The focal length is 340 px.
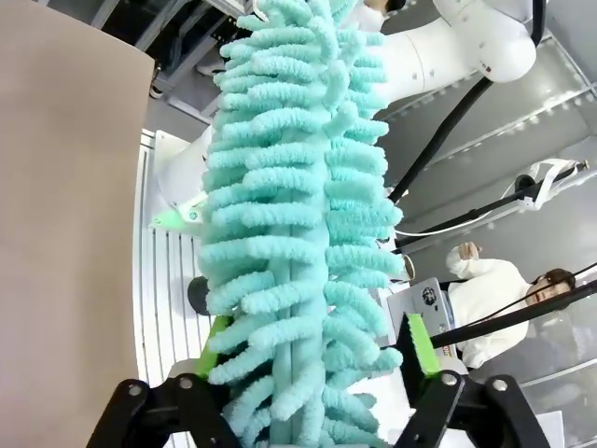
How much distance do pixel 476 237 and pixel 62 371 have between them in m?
1.853

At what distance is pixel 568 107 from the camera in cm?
133.2

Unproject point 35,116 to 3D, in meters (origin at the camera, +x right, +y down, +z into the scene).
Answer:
(-0.415, -0.193, 0.374)

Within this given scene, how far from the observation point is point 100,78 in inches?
19.91

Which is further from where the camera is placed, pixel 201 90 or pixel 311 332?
pixel 201 90

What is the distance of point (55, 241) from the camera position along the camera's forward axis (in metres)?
0.351

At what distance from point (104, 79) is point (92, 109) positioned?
3.73 inches

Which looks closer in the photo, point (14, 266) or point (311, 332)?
point (311, 332)

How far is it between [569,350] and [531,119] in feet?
4.241

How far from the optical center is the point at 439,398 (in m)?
0.087

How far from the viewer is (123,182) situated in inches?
18.73

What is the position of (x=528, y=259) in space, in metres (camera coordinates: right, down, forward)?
(1.198, 0.098, 1.536)

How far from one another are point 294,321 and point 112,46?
0.768m

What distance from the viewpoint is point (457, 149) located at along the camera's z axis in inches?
67.62

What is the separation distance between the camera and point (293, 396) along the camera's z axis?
0.302 ft

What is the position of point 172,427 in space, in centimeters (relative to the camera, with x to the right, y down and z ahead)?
(-4.1, 5.8, 8.8)

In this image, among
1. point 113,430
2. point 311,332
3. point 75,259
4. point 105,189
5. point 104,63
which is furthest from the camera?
point 104,63

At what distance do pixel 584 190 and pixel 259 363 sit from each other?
1963 mm

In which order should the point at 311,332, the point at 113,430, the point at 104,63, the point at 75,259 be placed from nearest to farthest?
the point at 113,430
the point at 311,332
the point at 75,259
the point at 104,63

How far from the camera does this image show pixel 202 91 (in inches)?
67.11

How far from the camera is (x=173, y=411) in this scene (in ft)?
0.284

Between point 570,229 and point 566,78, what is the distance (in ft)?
2.783

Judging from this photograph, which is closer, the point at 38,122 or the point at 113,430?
the point at 113,430
